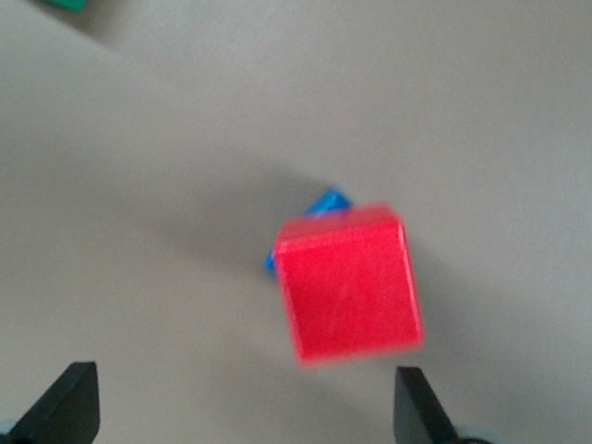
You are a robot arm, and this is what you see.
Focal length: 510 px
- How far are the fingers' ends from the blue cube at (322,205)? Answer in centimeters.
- It's 10.9 cm.
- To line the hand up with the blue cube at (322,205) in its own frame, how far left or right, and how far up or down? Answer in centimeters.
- Move the gripper 3.1 cm right and 4.3 cm up.
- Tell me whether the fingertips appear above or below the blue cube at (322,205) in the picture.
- The fingertips appear below the blue cube at (322,205) in the picture.
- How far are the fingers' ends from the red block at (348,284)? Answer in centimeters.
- It's 4.7 cm.
